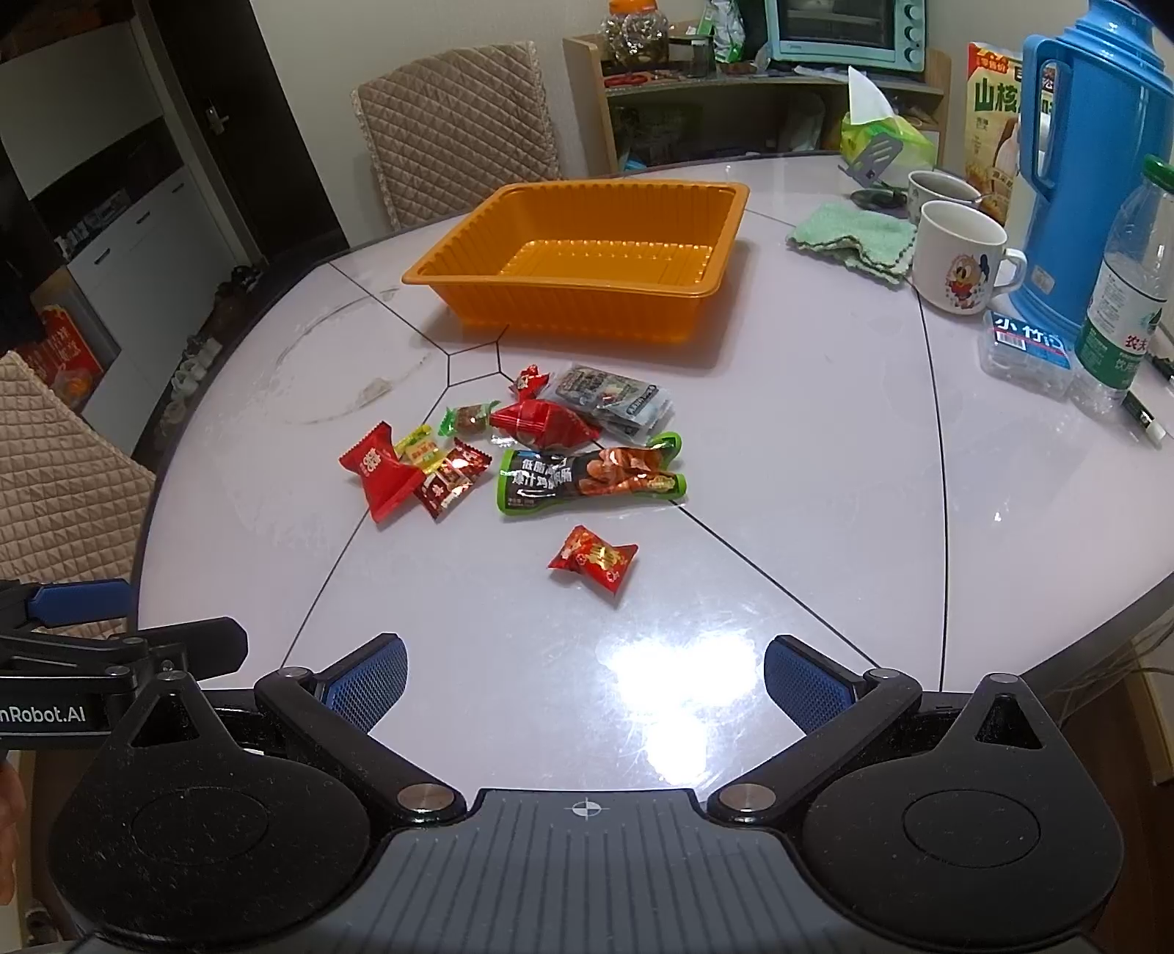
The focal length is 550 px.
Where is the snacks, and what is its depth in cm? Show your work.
Pixel: (514, 463)
Opposite edges: (496, 483), (666, 467)
Span in the image = sqrt((666 - 496)^2 + (483 - 467)^2) = 171 px
Actual span: about 10.7 cm
Depth = focal length * actual span / span in the image = 550 * 10.7 / 171 = 34.4 cm
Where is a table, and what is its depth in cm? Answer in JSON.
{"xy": [808, 514], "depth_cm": 31.4}
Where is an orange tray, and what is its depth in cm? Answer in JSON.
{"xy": [588, 257], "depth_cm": 52.9}
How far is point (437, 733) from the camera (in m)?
0.274
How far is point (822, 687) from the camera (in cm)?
10.3
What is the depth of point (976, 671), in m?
0.236
